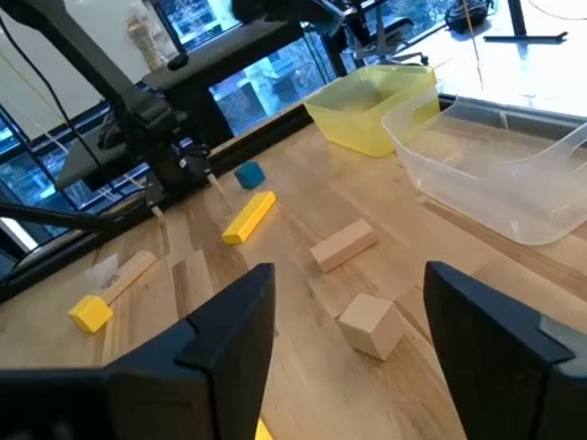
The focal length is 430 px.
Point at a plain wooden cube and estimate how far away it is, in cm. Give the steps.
Pixel: (369, 319)
Opposite edges: (348, 308), (397, 342)
Span in the image = √((397 − 348)² + (342 − 308)²) = 60 px
Real span ≈ 4.1 cm
Distance = focal length × real span / span in the image = 430 × 4.1 / 60 = 29.4 cm
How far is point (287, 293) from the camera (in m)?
0.403
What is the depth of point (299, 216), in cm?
51.9
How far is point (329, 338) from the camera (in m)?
0.333
